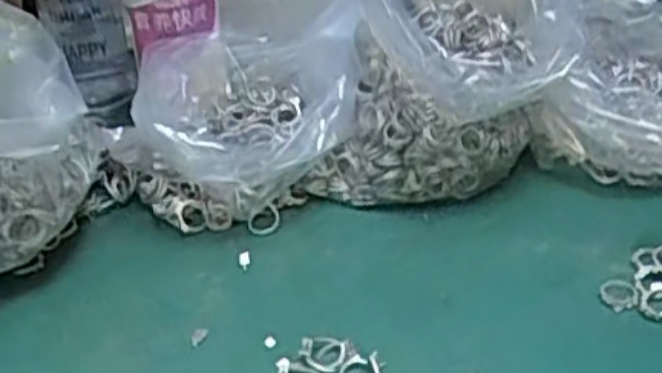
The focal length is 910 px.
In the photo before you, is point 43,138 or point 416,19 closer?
point 43,138

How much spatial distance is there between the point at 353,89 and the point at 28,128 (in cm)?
20.4

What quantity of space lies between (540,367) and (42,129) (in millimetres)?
282

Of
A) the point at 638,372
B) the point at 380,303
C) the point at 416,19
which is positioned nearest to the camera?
the point at 638,372

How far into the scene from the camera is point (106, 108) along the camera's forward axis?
72.2 centimetres

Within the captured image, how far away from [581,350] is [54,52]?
1.070ft

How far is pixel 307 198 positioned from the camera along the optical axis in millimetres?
597

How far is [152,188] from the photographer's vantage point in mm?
604

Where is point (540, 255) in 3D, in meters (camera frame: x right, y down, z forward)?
(0.123, 0.040, 0.541)

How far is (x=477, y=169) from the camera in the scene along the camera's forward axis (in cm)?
57.4

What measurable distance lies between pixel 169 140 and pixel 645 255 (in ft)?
0.948

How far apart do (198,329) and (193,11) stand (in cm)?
24.5

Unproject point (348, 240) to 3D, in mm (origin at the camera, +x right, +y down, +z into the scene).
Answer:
(11, 34, 576)

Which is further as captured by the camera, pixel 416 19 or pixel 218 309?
pixel 416 19

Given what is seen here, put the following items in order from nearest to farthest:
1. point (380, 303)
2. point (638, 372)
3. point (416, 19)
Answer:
point (638, 372)
point (380, 303)
point (416, 19)

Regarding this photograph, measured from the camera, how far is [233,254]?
1.835 ft

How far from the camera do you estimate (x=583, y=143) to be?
0.606 m

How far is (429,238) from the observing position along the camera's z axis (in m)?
0.572

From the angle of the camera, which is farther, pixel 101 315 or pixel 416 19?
pixel 416 19

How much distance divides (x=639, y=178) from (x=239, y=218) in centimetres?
25.7

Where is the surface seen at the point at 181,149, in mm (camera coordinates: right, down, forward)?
(-91, -22, 554)

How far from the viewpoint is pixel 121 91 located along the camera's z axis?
29.89 inches

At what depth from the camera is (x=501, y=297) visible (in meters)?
0.516
